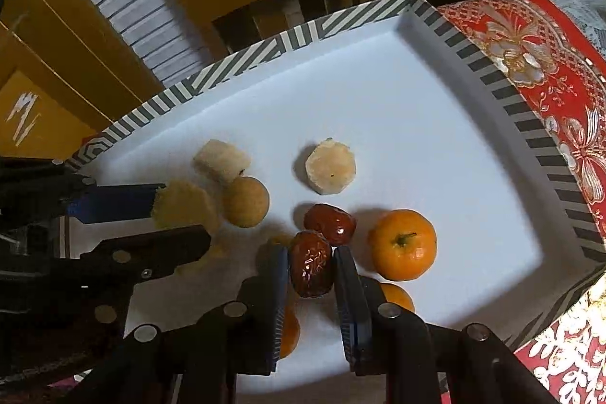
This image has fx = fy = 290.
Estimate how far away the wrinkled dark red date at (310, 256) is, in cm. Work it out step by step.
Physical size ~ 2.8 cm
Endpoints: (310, 230), (311, 298)
Size in the image = sqrt((311 - 310)**2 + (298 - 230)**2) = 68 px
Depth = focal length * physical size / size in the image = 290 * 2.8 / 68 = 11.9 cm
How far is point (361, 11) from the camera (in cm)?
18.2
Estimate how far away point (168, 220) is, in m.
0.13
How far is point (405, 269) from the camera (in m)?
0.12
